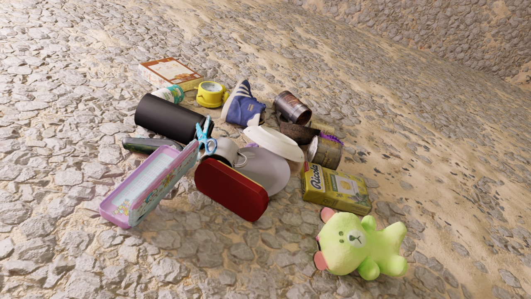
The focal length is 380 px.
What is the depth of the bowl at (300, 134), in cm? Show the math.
Edge pixels: (279, 125), (319, 134)
Actual size ≈ 12.0 cm
Apparent size = sqrt((319 - 279)^2 + (134 - 125)^2) = 41 px
Distance from the camera = focal length * actual size / apparent size = 380 * 12.0 / 41 = 111.2 cm
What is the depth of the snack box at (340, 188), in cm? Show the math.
Edge pixels: (301, 182), (371, 202)
Actual size ≈ 18.7 cm
Apparent size = sqrt((371 - 301)^2 + (202 - 182)^2) = 73 px
Distance from the camera = focal length * actual size / apparent size = 380 * 18.7 / 73 = 97.3 cm
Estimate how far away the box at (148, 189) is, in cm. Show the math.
Edge pixels: (110, 221), (196, 139)
Actual size ≈ 23.2 cm
Apparent size = sqrt((196 - 110)^2 + (221 - 139)^2) = 119 px
Distance from the camera = focal length * actual size / apparent size = 380 * 23.2 / 119 = 74.1 cm
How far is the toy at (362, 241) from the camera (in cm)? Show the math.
Edge pixels: (314, 253), (407, 269)
Actual size ≈ 19.5 cm
Apparent size = sqrt((407 - 314)^2 + (269 - 253)^2) = 94 px
Distance from the camera = focal length * actual size / apparent size = 380 * 19.5 / 94 = 78.8 cm
